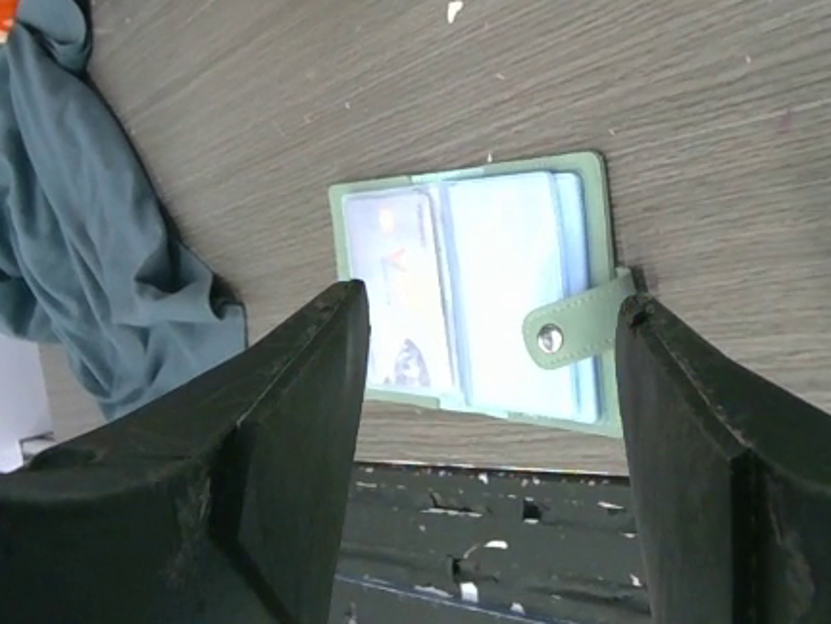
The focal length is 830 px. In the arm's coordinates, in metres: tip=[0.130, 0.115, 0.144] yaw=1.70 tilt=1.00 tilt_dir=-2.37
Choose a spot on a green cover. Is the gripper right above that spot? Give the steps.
Green cover: pixel (579, 162)
Spot straight below the gripper: (810, 226)
Gap right in the picture ~ -0.085 m
Gap up in the picture ~ 0.014 m
Picture right, in the arm's axes = (cos(yaw), sin(yaw)) = (cos(1.70), sin(1.70)) = (-0.129, 0.992)
Picture up, in the arm's axes = (-sin(yaw), cos(yaw)) = (-0.992, -0.129)
Move = gap right * picture right + gap up * picture up = -0.085 * (-0.129, 0.992) + 0.014 * (-0.992, -0.129) = (-0.003, -0.086) m
Target = tip + move = (0.130, 0.115) + (-0.003, -0.086) = (0.127, 0.029) m
Distance to move = sqrt((-0.003)**2 + (-0.086)**2) = 0.086 m
Lined up (within 0.02 m)? 0.086 >= 0.02, so no
